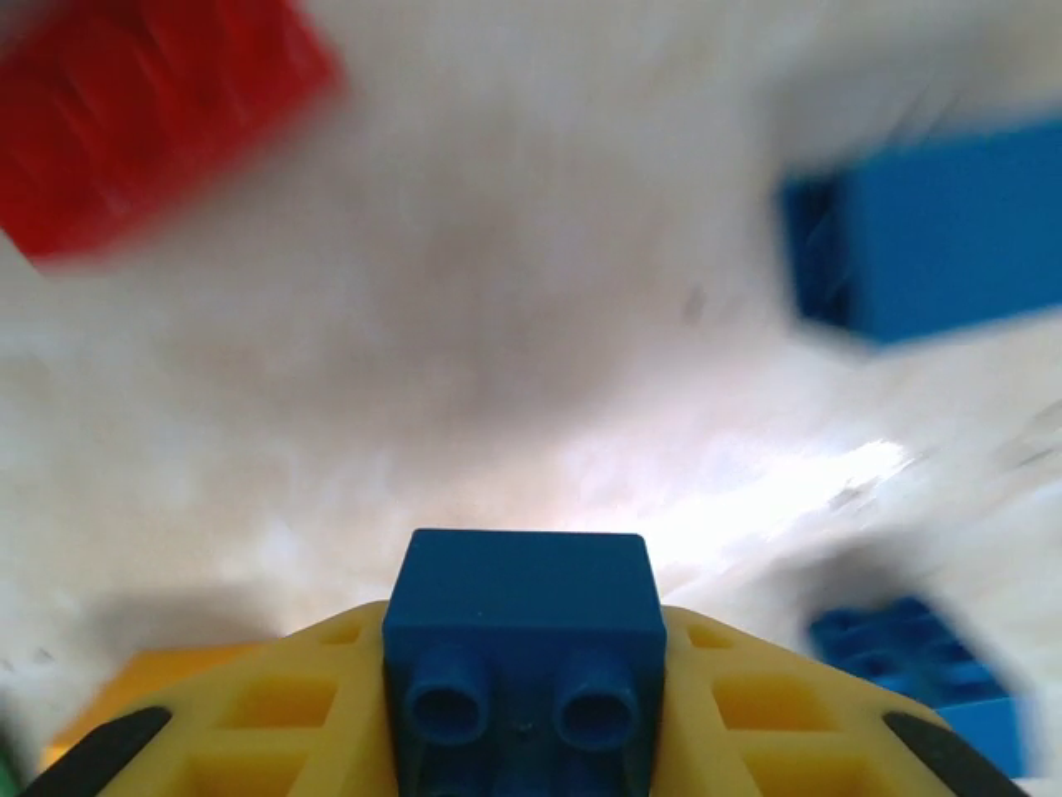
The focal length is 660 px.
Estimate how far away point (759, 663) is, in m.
0.073
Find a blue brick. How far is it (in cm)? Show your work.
Location: (916, 241)
Endpoints: (917, 147), (947, 329)
Size in pixels = √((947 - 917)² + (329 - 147)²) = 184 px
Real size ≈ 2.9 cm
Depth = focal length × real size / size in pixels = 660 × 2.9 / 184 = 10.4 cm
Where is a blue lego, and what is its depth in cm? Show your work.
Location: (525, 638)
Endpoints: (385, 663), (664, 663)
Size in pixels = 664 - 385 = 279 px
Real size ≈ 3.1 cm
Depth = focal length × real size / size in pixels = 660 × 3.1 / 279 = 7.3 cm
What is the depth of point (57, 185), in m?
0.111
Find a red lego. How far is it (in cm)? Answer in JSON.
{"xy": [130, 98], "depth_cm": 10.7}
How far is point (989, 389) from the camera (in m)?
0.138
